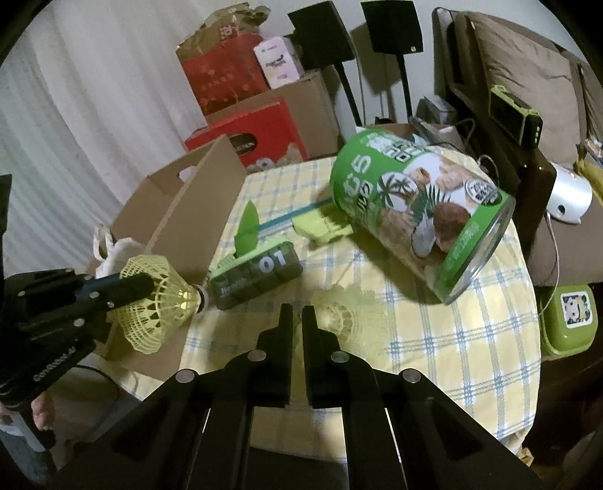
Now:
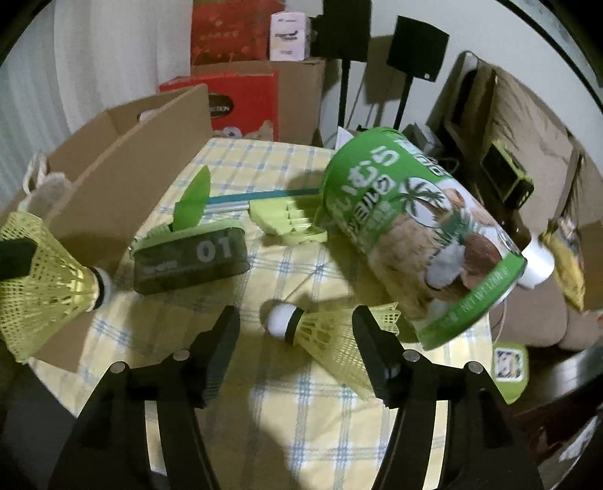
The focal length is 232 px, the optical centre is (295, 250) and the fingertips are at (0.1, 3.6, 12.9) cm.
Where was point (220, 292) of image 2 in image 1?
[284, 293]
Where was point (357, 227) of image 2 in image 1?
[365, 224]
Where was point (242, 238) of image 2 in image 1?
[292, 249]
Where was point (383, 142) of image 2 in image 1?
[358, 150]
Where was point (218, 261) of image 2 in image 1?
[276, 269]
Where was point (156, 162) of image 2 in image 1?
[209, 209]
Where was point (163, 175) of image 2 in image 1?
[217, 217]
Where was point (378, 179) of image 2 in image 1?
[362, 186]
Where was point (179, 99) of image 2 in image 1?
[210, 152]
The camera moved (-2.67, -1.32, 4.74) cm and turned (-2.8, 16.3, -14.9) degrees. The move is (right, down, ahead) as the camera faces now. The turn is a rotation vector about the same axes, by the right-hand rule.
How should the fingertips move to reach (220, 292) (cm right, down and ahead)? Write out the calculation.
In image 1: (284, 293)
Lens distortion: small
With the camera's turn undone = (284, 293) rotated by (2.8, -16.3, 14.9) degrees = (206, 270)
Disparity in y = 270 - 292 = -22 px
Pixels from centre = 270 - 250 = 20 px
Depth = (focal length × move down - pixels from centre × move ahead) / disparity = (232 × (-1.32) - 20 × 4.74) / (-22) = (-306.24 - 94.8) / (-22) = -401.04 / (-22) = 18.2 cm
Right of the camera ≈ -6.2 cm
Down from the camera ≈ 3.5 cm
From the fingertips = (right, down, depth) - fingertips = (-6.2, 3.5, 18.2) - (0.1, 3.6, 12.9) = (-6.3, -0.1, 5.3) cm
Is that point where the fingertips would close? no
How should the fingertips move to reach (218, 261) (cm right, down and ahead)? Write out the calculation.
In image 1: (276, 269)
Lens distortion: small
With the camera's turn undone = (276, 269) rotated by (2.8, -16.3, 14.9) degrees = (204, 244)
Disparity in y = 244 - 261 = -17 px
Pixels from centre = 244 - 250 = -6 px
Depth = (focal length × move down - pixels from centre × move ahead) / disparity = (232 × (-1.32) - (-6) × 4.74) / (-17) = (-306.24 - (-28.44)) / (-17) = -277.8 / (-17) = 16.3 cm
Right of the camera ≈ -5.7 cm
Down from the camera ≈ 0.8 cm
From the fingertips = (right, down, depth) - fingertips = (-5.7, 0.8, 16.3) - (0.1, 3.6, 12.9) = (-5.8, -2.8, 3.4) cm
Is that point where the fingertips would close? no
